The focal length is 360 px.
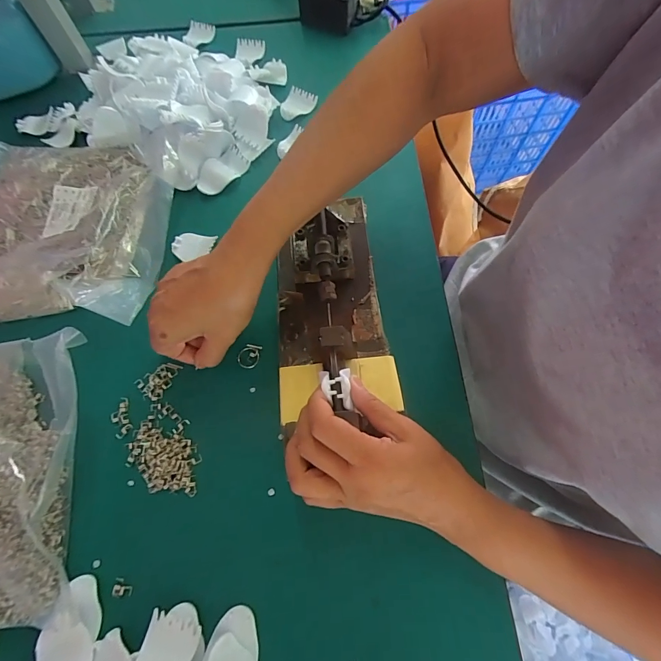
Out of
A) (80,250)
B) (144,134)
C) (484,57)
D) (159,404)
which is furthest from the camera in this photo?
(144,134)

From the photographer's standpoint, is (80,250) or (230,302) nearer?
(230,302)

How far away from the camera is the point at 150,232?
391 mm

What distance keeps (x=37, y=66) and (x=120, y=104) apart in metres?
0.15

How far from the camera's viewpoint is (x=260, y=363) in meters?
0.35

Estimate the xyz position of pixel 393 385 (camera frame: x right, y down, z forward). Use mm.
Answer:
(57, 50, 331)

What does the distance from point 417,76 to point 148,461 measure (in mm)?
377

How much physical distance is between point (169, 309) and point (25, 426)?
0.19 metres

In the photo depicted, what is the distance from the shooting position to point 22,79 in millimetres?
458

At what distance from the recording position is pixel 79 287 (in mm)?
367

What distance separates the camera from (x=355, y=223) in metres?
0.39

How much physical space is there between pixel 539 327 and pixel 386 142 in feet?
0.59

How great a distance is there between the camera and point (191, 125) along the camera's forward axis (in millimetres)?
404

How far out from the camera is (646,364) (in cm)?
18.8

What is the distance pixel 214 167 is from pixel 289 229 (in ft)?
0.69

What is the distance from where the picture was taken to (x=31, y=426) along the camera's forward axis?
334 mm

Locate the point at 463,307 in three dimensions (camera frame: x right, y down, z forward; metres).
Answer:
(0.147, -0.025, 0.399)

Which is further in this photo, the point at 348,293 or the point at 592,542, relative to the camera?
the point at 348,293

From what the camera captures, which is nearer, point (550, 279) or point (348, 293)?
point (550, 279)

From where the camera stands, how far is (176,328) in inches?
11.11

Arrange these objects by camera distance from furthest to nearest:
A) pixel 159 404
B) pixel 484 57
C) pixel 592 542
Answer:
pixel 159 404 > pixel 592 542 > pixel 484 57

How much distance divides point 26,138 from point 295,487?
528 mm

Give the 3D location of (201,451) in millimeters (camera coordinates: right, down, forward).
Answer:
(-114, 107, 327)
